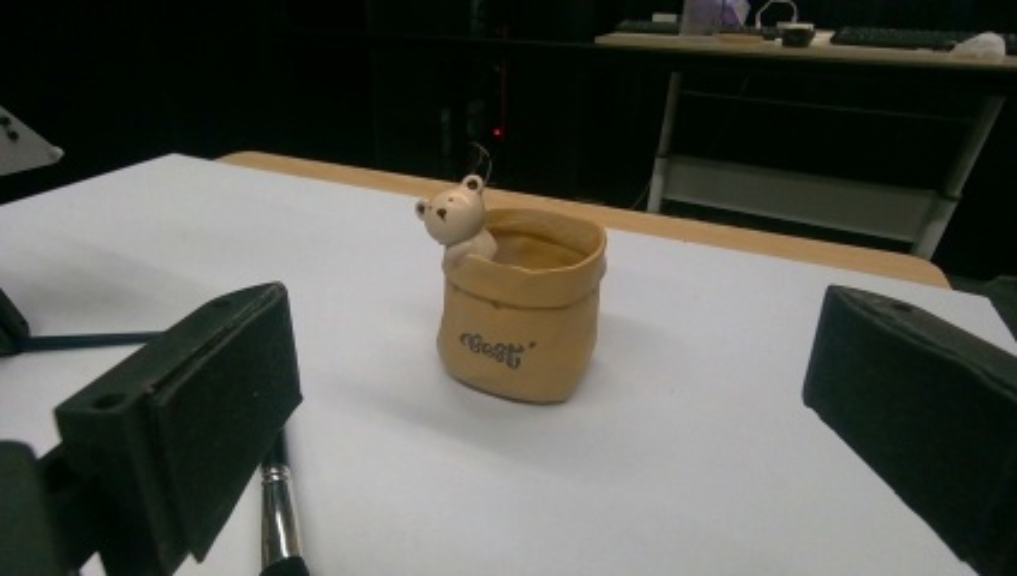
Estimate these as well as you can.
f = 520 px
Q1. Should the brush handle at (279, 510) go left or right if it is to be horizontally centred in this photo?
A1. right

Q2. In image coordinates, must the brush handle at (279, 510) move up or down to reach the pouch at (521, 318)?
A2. up

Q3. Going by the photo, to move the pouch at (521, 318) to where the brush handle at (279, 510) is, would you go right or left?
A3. left

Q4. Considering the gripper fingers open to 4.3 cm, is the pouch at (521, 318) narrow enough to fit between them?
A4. no

